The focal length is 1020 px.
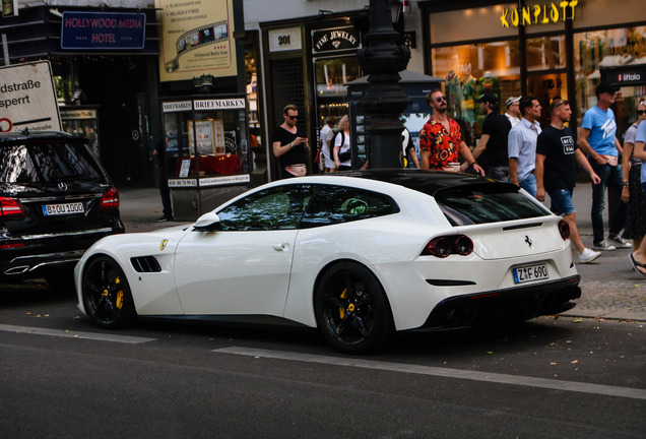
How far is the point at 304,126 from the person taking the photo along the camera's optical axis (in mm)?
24047

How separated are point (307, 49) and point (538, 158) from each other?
1326 cm

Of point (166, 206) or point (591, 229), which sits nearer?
point (591, 229)

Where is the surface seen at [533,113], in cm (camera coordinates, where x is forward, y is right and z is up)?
(1203, 249, 125)

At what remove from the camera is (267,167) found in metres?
24.8

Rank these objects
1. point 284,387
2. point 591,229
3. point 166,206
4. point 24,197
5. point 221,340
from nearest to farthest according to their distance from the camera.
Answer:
point 284,387, point 221,340, point 24,197, point 591,229, point 166,206

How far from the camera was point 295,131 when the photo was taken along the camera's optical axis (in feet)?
45.4

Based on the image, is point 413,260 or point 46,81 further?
point 46,81

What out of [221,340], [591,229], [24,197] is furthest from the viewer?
[591,229]

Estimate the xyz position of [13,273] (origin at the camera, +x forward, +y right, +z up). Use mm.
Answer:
(10367, -3143, -552)

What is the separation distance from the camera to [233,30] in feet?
84.0

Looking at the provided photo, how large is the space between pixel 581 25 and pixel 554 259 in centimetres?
1376

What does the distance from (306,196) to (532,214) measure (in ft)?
5.63

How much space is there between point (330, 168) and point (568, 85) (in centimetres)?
586

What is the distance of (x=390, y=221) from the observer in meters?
7.22

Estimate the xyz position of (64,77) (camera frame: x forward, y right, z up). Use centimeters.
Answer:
(2736, -693, 380)

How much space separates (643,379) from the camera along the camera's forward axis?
624 centimetres

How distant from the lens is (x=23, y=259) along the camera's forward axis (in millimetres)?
10430

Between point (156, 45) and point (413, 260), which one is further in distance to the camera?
point (156, 45)

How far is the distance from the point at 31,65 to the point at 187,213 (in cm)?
388

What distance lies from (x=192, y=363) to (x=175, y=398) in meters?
1.10

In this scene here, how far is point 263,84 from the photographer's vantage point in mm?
24750

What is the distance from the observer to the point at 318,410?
19.2 ft
